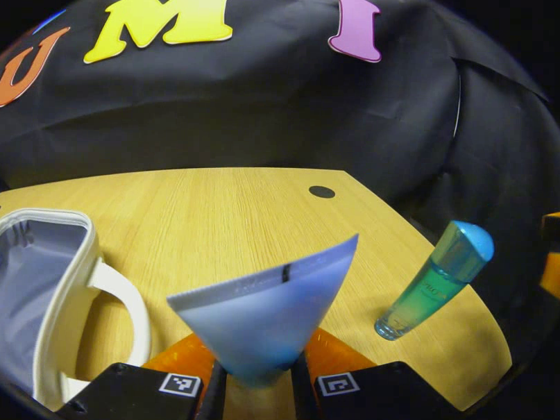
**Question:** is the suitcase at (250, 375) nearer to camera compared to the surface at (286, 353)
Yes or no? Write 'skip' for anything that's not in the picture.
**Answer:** skip

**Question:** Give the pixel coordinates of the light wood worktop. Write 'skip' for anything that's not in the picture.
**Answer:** (224, 211)

